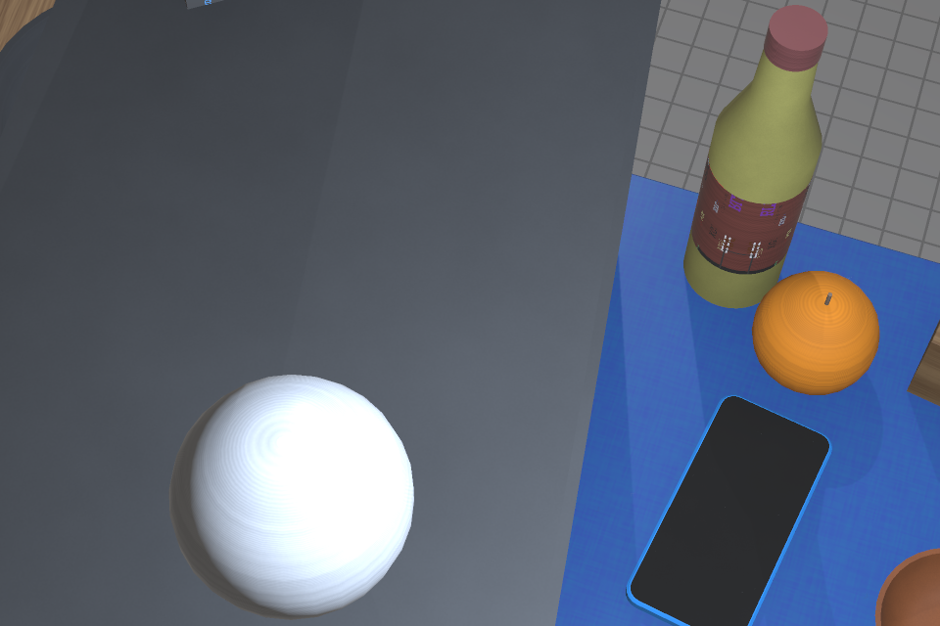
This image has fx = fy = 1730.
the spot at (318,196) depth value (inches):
23.7
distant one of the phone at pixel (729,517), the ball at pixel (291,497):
phone
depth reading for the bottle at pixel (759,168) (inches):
37.0
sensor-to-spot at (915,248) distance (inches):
84.6
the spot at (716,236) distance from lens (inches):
39.6
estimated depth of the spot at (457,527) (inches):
21.3
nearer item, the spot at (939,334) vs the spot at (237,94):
spot at (237,94)
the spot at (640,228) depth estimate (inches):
42.9
